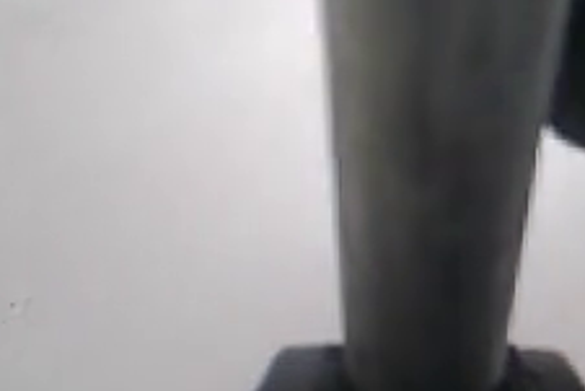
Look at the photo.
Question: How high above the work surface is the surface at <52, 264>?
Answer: Its height is 0.0 inches.

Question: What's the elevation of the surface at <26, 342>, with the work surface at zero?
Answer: It's 0.0 inches up.

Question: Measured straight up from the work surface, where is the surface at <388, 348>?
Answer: Its height is 9.4 inches.

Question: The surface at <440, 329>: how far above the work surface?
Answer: It's 9.7 inches up.

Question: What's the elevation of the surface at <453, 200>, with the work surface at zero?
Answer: It's 10.1 inches up.

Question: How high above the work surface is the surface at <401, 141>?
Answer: It's 10.2 inches up.

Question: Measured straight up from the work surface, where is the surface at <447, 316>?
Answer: Its height is 9.7 inches.

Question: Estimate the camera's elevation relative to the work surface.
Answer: It's 12.2 inches up.

